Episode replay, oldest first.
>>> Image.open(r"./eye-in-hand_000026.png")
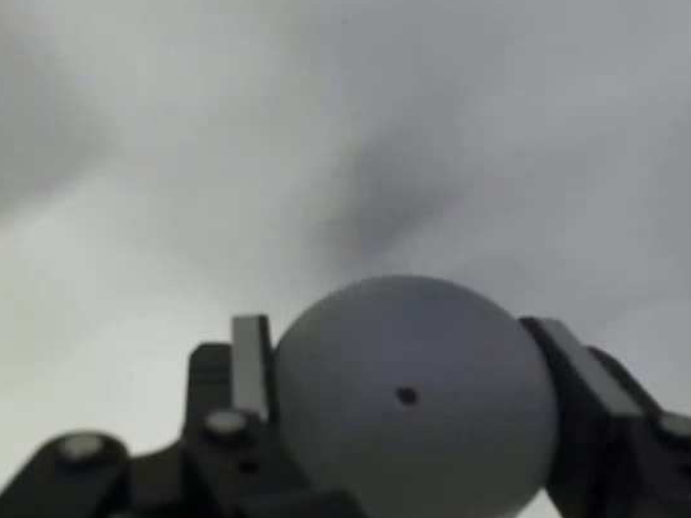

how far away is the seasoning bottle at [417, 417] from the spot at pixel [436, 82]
5.8 centimetres

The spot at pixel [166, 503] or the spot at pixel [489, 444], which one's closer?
The spot at pixel [166, 503]

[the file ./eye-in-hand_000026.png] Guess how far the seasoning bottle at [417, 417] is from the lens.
15.7 centimetres

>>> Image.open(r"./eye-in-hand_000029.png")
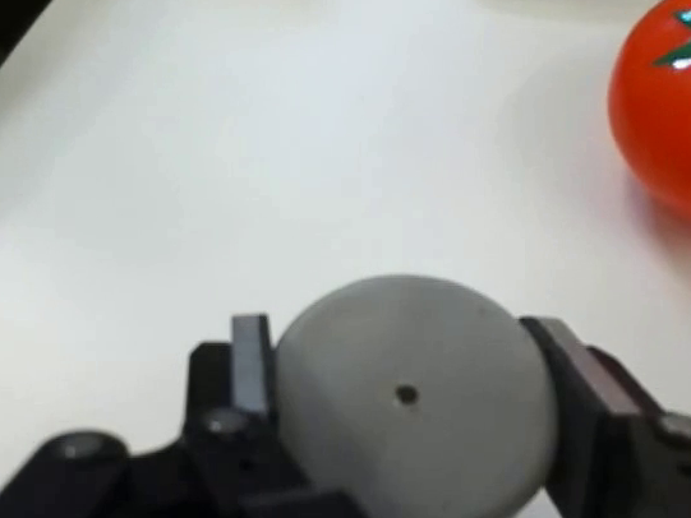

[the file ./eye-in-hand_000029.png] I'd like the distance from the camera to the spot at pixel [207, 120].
28.8 centimetres

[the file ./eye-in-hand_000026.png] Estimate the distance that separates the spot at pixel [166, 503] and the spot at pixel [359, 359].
5.6 centimetres

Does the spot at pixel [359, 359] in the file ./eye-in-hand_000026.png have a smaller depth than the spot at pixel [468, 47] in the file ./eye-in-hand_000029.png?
Yes

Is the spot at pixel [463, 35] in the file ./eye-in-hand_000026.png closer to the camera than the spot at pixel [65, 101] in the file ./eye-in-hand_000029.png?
Yes

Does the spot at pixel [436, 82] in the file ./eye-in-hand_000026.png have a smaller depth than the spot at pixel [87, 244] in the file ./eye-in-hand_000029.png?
Yes

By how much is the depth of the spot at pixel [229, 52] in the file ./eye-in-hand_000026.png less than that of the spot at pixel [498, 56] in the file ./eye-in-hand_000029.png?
10.7 centimetres

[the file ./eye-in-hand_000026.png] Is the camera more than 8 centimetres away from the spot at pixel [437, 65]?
Yes

